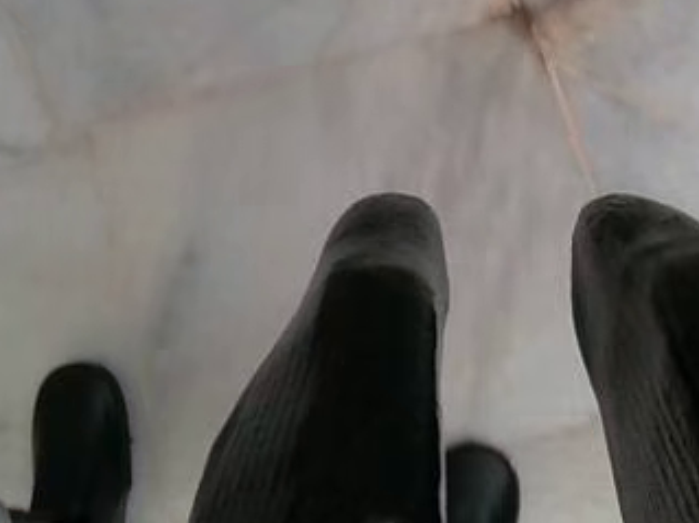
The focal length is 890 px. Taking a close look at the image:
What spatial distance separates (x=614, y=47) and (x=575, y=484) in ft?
1.10

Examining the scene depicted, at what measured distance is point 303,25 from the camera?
709 millimetres

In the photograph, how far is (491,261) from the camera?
0.68 m

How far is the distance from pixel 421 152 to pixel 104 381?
300mm

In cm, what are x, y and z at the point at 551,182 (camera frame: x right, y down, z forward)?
(15.5, -6.2, 67.5)

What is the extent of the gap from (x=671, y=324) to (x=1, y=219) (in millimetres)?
728

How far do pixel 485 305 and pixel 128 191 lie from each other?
0.976 feet

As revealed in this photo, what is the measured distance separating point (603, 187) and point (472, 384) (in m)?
0.18

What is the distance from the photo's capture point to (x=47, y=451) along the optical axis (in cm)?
66.5

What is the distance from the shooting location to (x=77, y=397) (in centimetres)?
68.0

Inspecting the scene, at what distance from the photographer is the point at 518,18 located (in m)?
0.69

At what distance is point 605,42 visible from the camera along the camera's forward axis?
2.230ft

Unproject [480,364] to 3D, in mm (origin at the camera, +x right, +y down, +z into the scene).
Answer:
(98, 75, 670)

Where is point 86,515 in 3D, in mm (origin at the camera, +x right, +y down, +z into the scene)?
(-182, 174, 642)

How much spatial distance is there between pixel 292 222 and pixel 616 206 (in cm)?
60.9

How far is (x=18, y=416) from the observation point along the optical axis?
713 millimetres

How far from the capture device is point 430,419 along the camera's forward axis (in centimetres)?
6.5

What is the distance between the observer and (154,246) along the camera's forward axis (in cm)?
70.9
